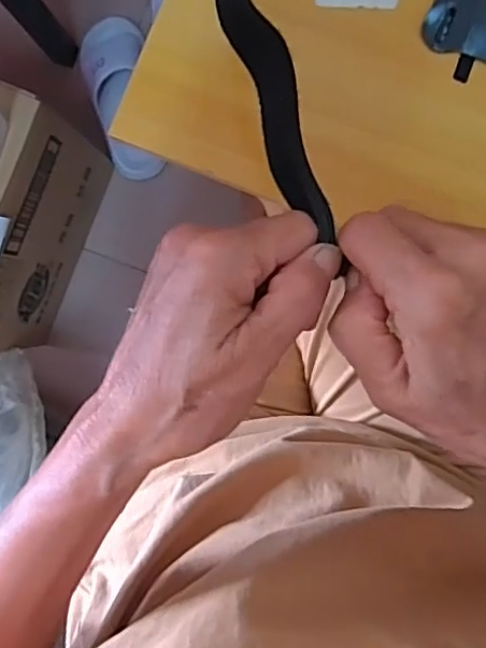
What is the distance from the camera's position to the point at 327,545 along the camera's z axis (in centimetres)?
29.7

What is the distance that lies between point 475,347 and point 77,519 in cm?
15.8

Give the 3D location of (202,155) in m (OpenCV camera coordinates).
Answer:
(-0.024, -0.101, 0.367)

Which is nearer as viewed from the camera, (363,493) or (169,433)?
(169,433)

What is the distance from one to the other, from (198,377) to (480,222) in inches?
9.10

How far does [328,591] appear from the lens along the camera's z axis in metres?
0.273

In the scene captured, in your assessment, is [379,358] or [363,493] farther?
[363,493]

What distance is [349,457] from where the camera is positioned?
0.374 m

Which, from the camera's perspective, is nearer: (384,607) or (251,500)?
(384,607)

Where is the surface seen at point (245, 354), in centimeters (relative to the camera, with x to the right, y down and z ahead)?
(0.1, 1.0, 20.8)

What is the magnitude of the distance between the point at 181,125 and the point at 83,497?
0.228 metres

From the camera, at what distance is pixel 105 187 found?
86.2 centimetres

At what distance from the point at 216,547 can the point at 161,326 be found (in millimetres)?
175

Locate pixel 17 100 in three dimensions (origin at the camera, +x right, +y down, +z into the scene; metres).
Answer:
(-0.217, -0.216, 0.585)

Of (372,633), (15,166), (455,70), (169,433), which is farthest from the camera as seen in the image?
(15,166)

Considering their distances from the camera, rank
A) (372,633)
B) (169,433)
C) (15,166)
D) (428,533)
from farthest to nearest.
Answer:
(15,166) > (428,533) > (372,633) > (169,433)

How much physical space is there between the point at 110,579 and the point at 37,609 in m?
0.100

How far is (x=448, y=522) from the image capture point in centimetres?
34.2

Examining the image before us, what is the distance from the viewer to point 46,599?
0.921 feet

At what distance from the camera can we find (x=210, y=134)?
36.8 cm

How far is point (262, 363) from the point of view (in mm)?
211

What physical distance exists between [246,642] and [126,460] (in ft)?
0.265

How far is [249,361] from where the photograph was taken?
0.209 m
